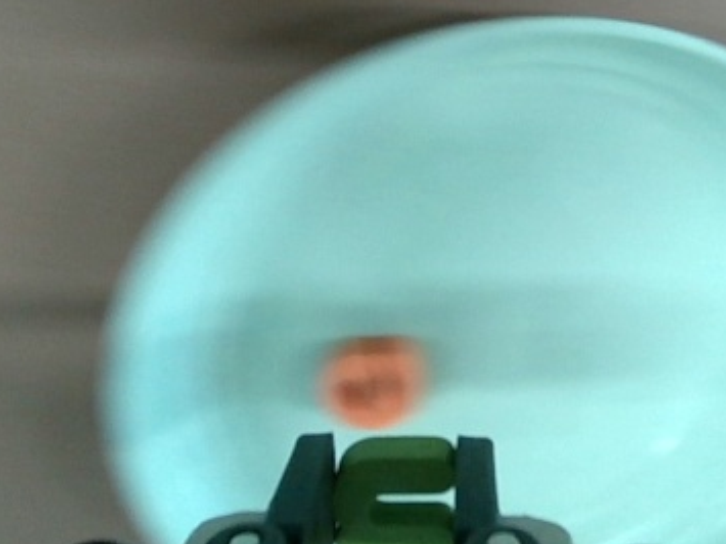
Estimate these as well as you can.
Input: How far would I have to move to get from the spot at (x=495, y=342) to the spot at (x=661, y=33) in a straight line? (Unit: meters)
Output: 0.091 meters
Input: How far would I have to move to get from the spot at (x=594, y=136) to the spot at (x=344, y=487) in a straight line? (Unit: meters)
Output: 0.098 meters
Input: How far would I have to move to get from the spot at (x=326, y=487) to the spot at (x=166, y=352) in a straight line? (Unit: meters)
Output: 0.061 meters
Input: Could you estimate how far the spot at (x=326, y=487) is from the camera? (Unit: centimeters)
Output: 15.4 centimeters
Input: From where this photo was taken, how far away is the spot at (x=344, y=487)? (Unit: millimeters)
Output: 154 millimeters
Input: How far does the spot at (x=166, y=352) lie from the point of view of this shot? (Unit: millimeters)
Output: 196 millimeters
